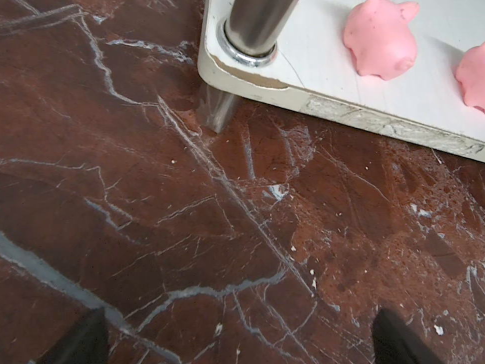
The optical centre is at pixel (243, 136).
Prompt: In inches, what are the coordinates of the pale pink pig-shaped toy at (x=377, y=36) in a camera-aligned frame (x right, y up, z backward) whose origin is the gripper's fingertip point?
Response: (2.7, 3.9, -3.0)

